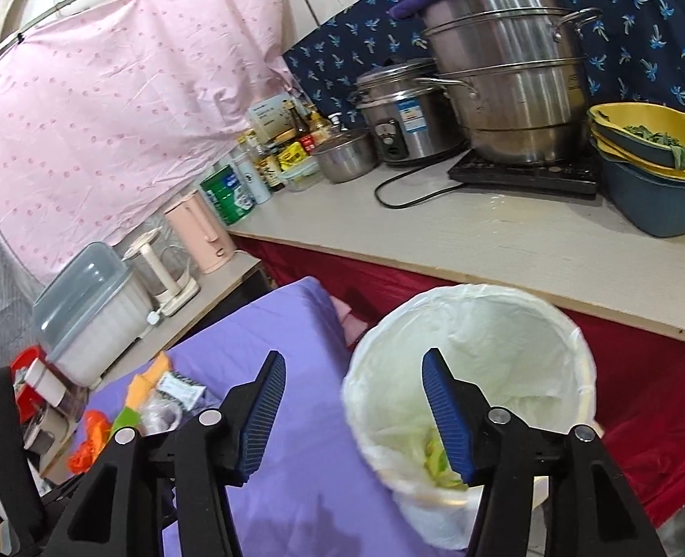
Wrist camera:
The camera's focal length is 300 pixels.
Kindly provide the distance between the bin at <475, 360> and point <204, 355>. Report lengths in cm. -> 45.7 centimeters
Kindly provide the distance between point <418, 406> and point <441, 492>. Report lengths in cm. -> 19.7 centimeters
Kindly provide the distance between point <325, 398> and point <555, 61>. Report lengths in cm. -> 56.4 centimeters
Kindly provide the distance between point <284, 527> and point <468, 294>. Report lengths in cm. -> 33.2 centimeters
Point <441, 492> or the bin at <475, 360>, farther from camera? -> the bin at <475, 360>
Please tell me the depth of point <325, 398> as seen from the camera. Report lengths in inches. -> 13.7 inches
